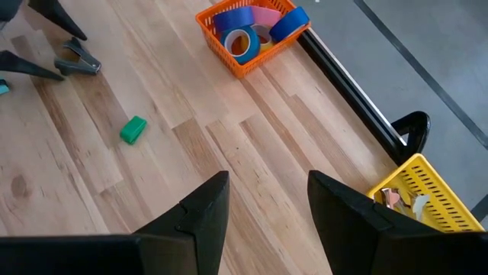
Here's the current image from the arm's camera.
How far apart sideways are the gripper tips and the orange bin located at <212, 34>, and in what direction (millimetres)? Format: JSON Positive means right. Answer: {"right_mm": -64}
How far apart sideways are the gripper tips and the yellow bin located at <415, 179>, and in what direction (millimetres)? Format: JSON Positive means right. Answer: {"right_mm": 241}
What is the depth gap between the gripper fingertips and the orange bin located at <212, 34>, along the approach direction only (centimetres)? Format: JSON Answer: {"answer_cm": 29.3}
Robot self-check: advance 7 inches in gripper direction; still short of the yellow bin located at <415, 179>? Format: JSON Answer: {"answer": true}
